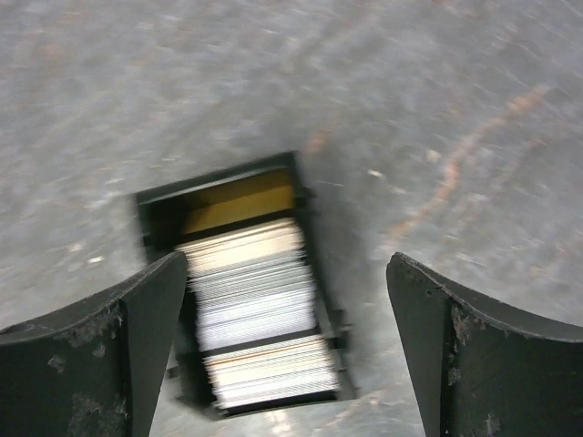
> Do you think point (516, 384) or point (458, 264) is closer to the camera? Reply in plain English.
Point (516, 384).
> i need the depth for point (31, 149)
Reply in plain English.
Depth: 13.8 in.
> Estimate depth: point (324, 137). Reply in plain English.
Approximately 12.0 in.
